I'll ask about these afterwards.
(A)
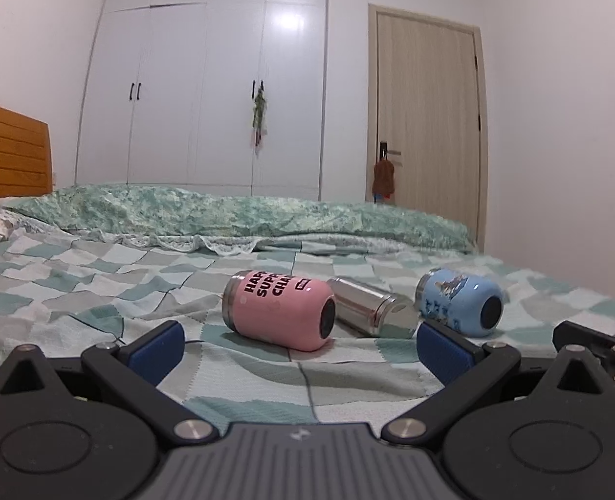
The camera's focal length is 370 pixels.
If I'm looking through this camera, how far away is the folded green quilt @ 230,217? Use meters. 1.159
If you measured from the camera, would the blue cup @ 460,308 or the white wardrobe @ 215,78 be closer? blue cup
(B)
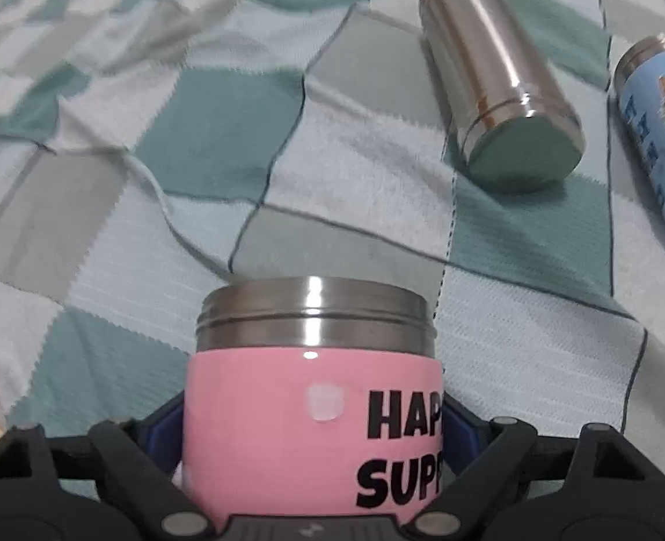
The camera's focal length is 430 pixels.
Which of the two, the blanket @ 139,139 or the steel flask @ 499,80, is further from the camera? blanket
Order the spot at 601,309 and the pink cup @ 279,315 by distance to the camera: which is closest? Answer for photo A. pink cup @ 279,315
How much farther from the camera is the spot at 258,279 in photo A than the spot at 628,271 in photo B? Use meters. 0.215
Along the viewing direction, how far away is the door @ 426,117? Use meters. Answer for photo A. 2.291
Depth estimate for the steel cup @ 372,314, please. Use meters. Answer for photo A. 0.410
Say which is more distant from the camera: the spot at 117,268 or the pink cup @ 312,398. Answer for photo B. spot at 117,268
